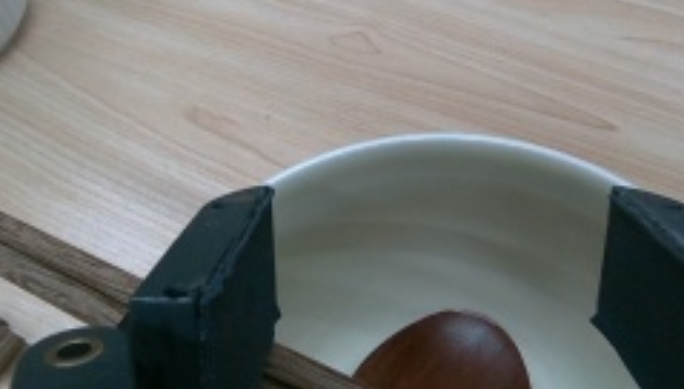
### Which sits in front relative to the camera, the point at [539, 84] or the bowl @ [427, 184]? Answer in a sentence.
For the point at [539, 84] versus the bowl @ [427, 184], closer to the camera is the bowl @ [427, 184].

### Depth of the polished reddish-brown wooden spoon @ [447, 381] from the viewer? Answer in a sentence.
The camera is separated from the polished reddish-brown wooden spoon @ [447, 381] by 5.6 inches.

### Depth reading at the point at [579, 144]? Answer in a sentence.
Looking through the camera, the point at [579, 144] is about 8.3 inches away.

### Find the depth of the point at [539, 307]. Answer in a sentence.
From the lens, the point at [539, 307] is about 5.9 inches away.

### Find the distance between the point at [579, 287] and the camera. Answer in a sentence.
In camera coordinates, the point at [579, 287] has a depth of 5.5 inches.

